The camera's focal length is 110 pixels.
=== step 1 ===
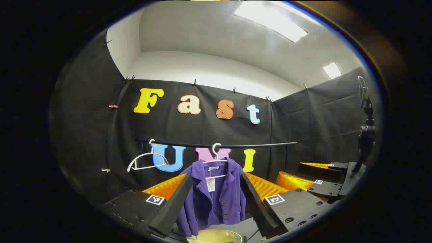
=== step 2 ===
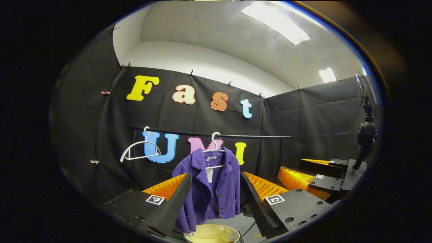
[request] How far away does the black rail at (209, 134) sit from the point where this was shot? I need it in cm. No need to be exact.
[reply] 51
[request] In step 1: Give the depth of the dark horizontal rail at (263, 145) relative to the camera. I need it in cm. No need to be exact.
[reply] 48
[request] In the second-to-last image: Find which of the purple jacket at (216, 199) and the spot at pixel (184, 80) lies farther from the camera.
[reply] spot at pixel (184, 80)
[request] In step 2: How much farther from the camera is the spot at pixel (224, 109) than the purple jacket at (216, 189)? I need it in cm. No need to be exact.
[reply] 71
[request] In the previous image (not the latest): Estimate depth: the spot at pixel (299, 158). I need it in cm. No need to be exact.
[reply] 73
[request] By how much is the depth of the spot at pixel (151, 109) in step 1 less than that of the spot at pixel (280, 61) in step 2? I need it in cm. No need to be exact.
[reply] 79
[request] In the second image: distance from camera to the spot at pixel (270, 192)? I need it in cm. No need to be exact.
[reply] 9
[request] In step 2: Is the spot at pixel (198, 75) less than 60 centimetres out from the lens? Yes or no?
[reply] no
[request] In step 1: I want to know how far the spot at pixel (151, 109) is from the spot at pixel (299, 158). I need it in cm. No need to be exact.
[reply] 155
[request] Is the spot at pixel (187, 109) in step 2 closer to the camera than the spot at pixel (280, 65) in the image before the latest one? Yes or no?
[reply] yes
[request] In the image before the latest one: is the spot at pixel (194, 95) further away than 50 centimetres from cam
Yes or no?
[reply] yes
